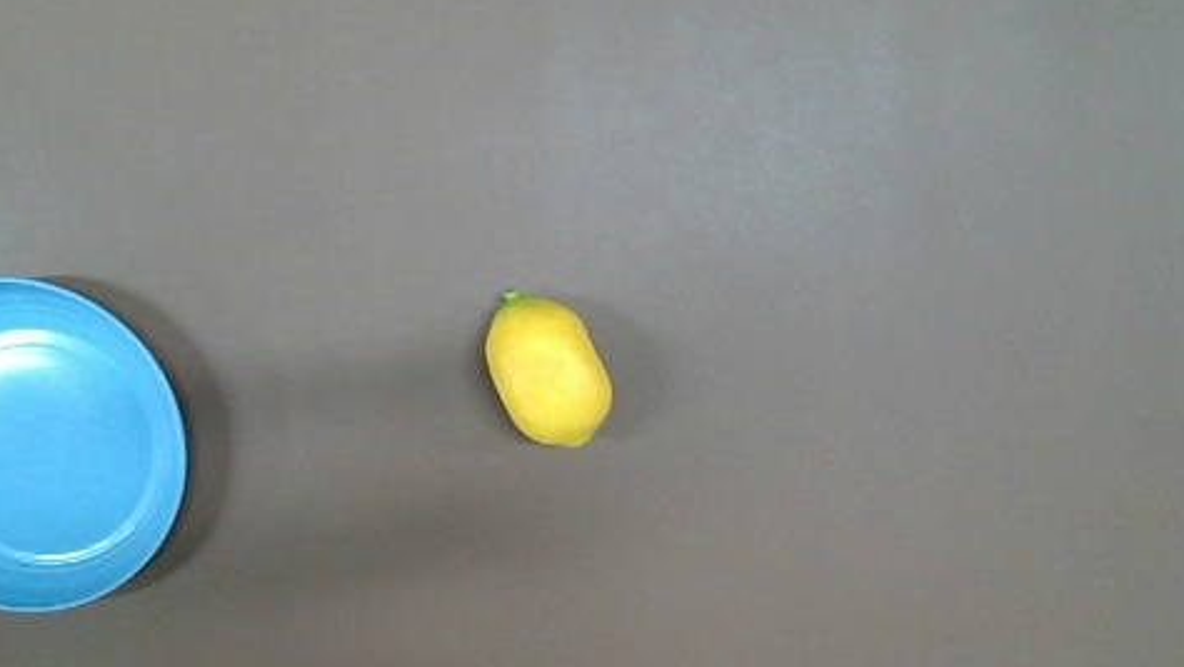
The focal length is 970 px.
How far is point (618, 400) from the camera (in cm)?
57.3
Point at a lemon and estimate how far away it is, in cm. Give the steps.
Position in the image: (548, 373)
Endpoints: (507, 294), (583, 445)
Size in pixels = √((583 − 507)² + (445 − 294)²) = 169 px
True size ≈ 9.4 cm
Distance from the camera = focal length × true size ÷ size in pixels = 970 × 9.4 ÷ 169 = 54.0 cm
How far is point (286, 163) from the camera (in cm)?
55.5
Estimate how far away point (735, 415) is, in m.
0.57
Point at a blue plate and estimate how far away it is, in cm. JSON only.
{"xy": [16, 443], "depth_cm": 57.3}
